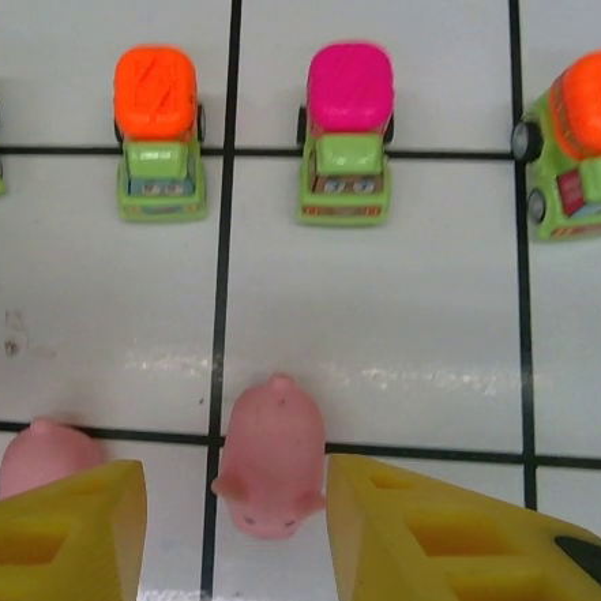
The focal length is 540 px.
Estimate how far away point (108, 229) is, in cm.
19.3
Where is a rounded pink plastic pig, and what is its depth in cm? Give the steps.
Location: (49, 453)
Endpoints: (2, 465), (86, 435)
Size in pixels = √((86 − 2)² + (465 − 435)²) = 89 px
Actual size ≈ 2.6 cm
Distance from the camera = focal length × actual size / size in pixels = 540 × 2.6 / 89 = 15.8 cm
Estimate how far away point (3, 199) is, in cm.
19.8
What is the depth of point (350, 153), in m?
0.158
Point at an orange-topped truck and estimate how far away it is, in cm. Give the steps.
Location: (582, 139)
Endpoints: (585, 55), (585, 236)
Size in pixels = 236 − 55 = 181 px
Actual size ≈ 5.4 cm
Distance from the camera = focal length × actual size / size in pixels = 540 × 5.4 / 181 = 16.1 cm
